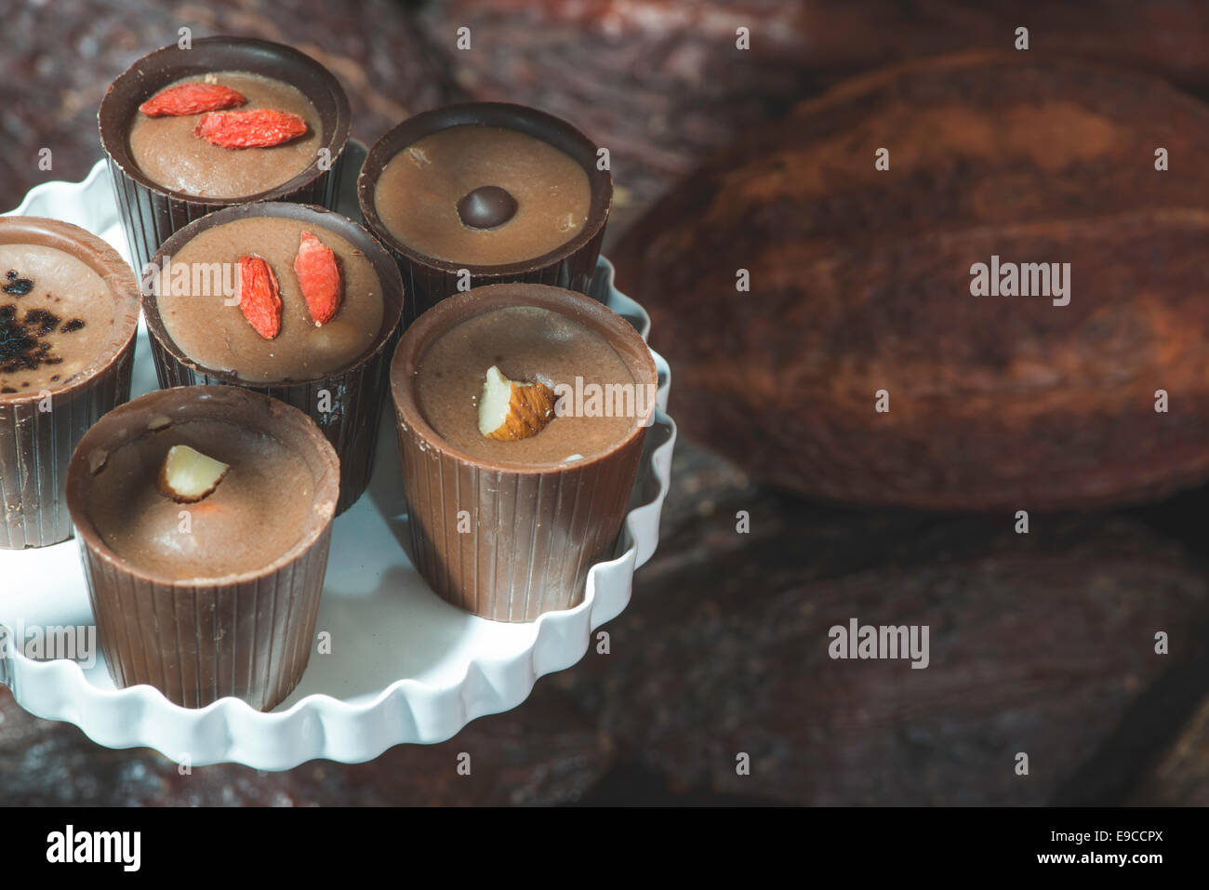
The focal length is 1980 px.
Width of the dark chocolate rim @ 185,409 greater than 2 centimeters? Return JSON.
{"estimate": true}
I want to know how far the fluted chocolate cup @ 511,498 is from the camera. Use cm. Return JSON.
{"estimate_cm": 23.1}
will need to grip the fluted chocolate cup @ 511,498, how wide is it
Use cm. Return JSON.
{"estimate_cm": 2.8}
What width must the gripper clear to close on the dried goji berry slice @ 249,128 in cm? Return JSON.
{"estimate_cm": 0.5}
